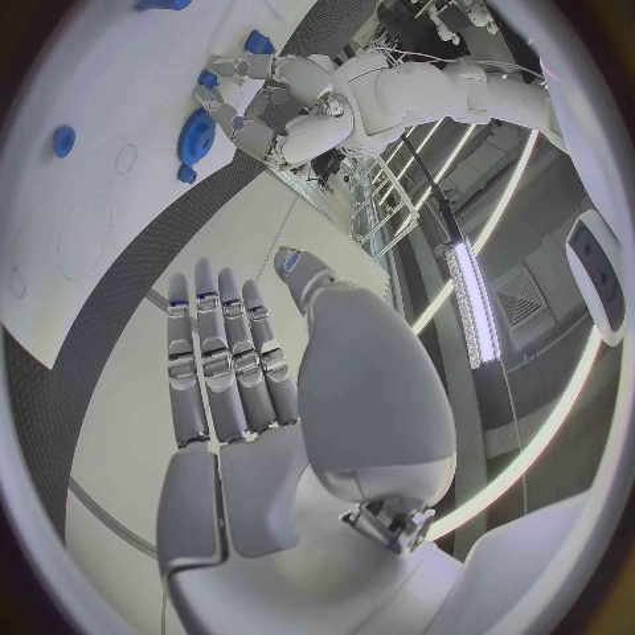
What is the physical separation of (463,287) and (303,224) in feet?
2.996

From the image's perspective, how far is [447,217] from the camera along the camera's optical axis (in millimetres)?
526

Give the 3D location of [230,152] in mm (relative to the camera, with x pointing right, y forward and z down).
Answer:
(-148, 255, -242)

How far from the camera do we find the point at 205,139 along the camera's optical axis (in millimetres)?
143

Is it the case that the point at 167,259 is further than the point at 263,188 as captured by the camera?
No

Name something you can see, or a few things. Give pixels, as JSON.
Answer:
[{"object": "toothed disc", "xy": [200, 132]}]

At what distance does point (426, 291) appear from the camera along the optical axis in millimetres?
2029

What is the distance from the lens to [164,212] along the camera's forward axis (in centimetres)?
17.8

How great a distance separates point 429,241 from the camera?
2.095 metres

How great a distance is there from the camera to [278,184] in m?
0.985

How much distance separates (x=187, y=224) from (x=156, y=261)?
83 millimetres

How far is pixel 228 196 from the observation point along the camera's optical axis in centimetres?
40.7

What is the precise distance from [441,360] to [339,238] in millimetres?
1554

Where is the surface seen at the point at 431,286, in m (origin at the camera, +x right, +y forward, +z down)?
(1.548, 1.974, -0.311)

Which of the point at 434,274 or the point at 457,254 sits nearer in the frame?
the point at 457,254

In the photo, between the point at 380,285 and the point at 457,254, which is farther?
the point at 380,285

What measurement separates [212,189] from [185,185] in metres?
0.113

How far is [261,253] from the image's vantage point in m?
1.033
